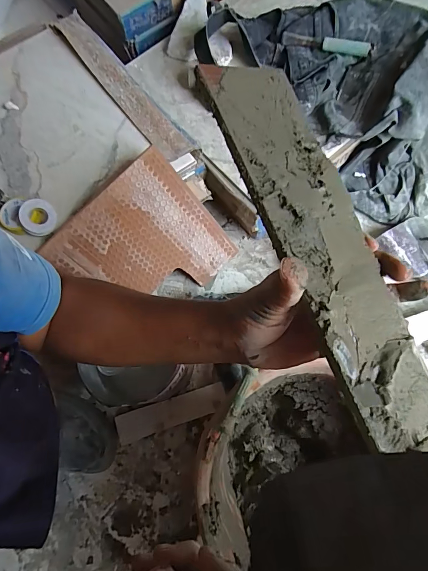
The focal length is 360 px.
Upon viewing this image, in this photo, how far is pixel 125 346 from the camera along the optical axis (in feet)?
1.09

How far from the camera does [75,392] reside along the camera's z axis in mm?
624

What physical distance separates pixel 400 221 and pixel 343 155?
17.0 cm

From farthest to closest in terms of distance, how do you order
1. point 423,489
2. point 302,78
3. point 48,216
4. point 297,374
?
point 302,78 → point 48,216 → point 297,374 → point 423,489

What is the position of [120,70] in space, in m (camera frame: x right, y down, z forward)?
(-0.167, -0.382, 0.633)

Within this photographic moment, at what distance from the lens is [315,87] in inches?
23.69

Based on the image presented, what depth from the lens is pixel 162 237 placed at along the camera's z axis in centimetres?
59.7

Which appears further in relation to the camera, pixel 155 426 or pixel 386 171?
pixel 386 171

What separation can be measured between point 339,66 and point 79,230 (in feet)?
1.72

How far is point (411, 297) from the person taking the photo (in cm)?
27.8

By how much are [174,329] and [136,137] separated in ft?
1.35

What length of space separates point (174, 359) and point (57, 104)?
534 mm

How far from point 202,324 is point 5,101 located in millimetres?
593

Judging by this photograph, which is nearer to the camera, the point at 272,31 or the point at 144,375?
the point at 144,375

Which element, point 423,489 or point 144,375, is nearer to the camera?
point 423,489

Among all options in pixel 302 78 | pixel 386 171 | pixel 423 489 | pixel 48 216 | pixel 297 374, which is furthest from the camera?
pixel 386 171

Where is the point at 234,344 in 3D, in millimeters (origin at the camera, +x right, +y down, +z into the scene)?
(16, 48, 288)

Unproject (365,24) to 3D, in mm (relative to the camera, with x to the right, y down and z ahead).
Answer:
(272, -468, 639)

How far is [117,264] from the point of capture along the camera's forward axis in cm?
58.2

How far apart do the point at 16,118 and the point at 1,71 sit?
0.12m

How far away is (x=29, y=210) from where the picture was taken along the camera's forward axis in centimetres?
53.6

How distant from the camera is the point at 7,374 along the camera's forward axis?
0.837ft

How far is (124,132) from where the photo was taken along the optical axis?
60.1cm
